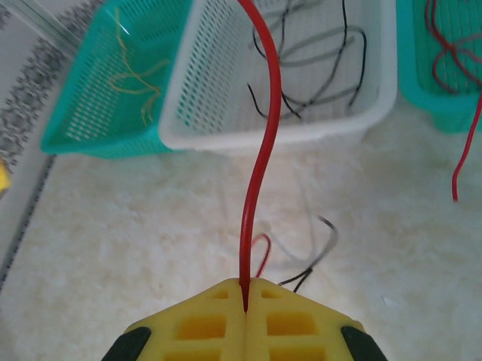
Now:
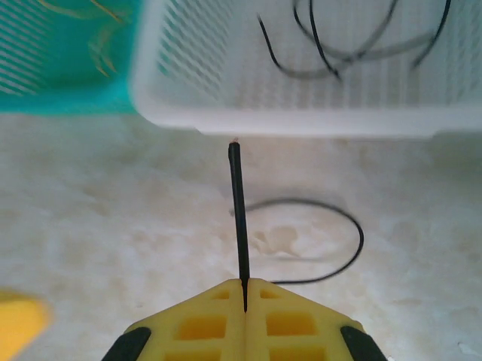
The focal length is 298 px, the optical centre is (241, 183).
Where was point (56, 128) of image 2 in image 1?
[114, 167]
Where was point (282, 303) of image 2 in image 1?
on the gripper
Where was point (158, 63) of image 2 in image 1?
[176, 114]
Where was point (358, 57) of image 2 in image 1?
[311, 103]
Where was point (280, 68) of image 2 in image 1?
[262, 115]
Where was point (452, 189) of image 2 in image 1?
[377, 187]
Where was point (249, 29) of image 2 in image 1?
[243, 92]
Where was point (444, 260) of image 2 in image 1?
[372, 237]
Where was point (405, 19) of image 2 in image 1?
[343, 77]
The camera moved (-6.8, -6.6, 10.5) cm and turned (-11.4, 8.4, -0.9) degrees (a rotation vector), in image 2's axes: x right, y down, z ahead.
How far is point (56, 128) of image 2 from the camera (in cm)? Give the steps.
Match in image 1: (114, 167)
Lens distortion: small
With the camera's turn undone = (114, 167) rotated by (11.4, -8.4, 0.9) degrees = (54, 100)
Disparity in y = 100 - 128 = -28 px
Pixels from centre = 100 - 183 = -83 px
Depth = (focal length * move down - pixels from centre * move ahead) / disparity = (298 * (-6.6) - (-83) * 10.5) / (-28) = (-1966.8 - (-871.5)) / (-28) = -1095.3 / (-28) = 39.1 cm
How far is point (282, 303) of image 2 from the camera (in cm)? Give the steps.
Match in image 1: it moves with the camera, so can't triangulate
Depth by eye ~ 7.4 cm
